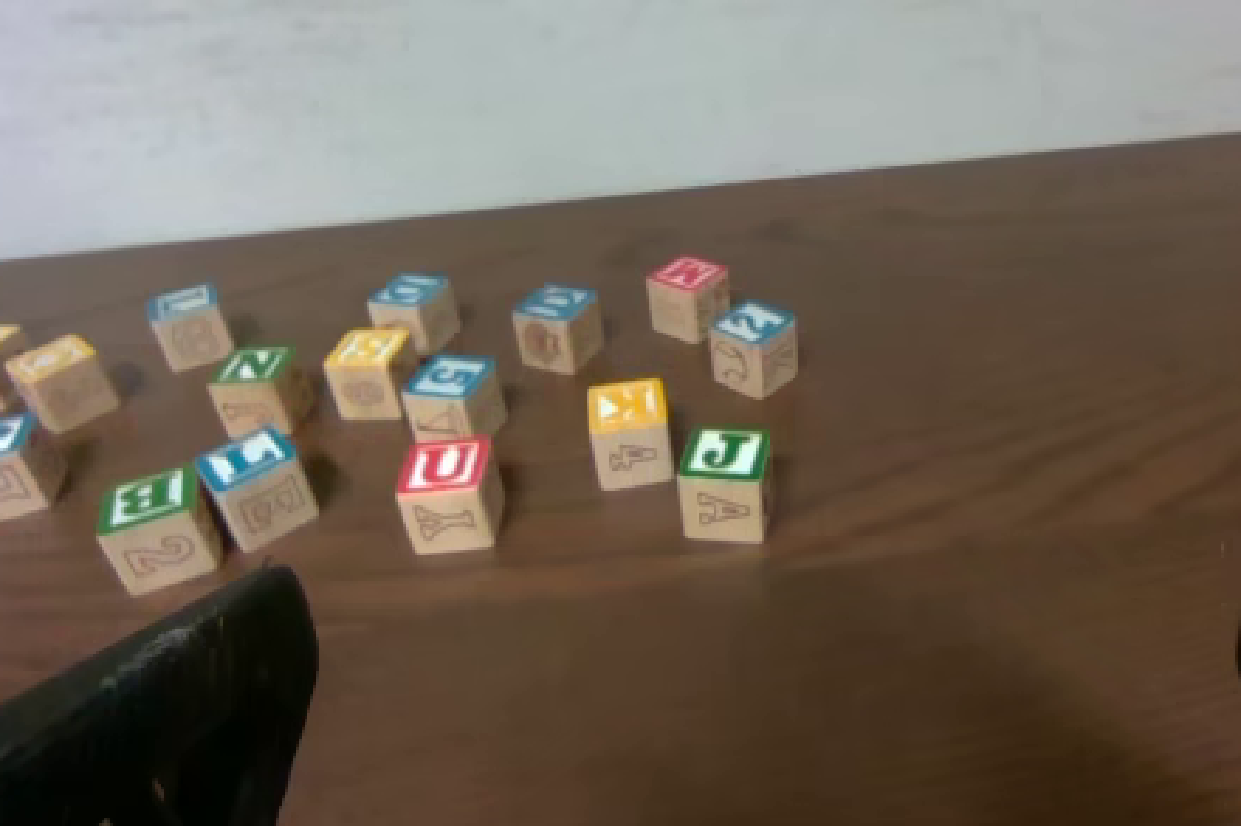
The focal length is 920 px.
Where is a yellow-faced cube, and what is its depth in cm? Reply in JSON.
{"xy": [370, 362], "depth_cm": 39.9}
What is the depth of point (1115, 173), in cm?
59.7
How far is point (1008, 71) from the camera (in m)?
0.61
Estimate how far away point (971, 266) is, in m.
0.50
